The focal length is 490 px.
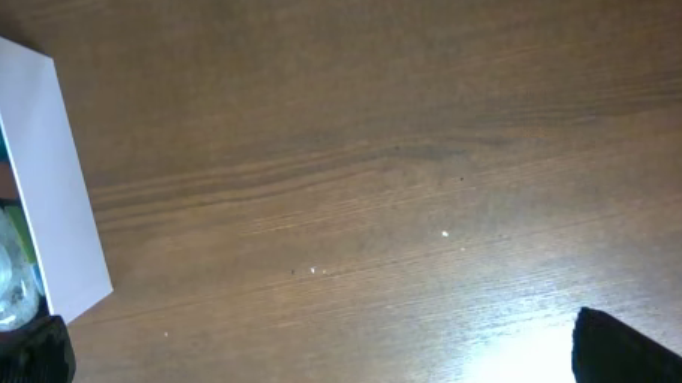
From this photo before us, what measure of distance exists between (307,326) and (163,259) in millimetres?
126

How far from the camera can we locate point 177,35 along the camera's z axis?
366 millimetres

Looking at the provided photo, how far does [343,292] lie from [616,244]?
225mm

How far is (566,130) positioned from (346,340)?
243mm

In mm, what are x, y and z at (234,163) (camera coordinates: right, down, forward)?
(-85, -22, 377)

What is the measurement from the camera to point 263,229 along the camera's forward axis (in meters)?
0.383

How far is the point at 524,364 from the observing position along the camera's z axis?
41.0 centimetres

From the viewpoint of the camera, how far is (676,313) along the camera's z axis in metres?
0.419

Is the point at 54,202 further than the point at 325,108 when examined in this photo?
No

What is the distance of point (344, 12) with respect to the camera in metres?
0.377

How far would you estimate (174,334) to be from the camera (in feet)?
1.255

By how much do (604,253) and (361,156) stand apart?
213mm

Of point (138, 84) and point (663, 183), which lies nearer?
point (138, 84)

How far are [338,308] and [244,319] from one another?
75 mm

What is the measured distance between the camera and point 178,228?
37.7 cm

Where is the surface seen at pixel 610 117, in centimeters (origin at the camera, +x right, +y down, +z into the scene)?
(21.6, -6.0, 40.3)

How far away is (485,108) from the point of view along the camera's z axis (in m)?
0.393

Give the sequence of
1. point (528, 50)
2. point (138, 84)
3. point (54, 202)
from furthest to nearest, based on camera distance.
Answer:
point (528, 50) → point (138, 84) → point (54, 202)

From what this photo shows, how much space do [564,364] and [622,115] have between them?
14.61 inches

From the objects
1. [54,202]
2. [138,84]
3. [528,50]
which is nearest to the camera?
[54,202]

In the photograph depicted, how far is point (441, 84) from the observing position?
1.274ft

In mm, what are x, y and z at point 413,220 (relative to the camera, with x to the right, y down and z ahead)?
(57, 23, 394)

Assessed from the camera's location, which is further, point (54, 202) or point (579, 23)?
point (579, 23)
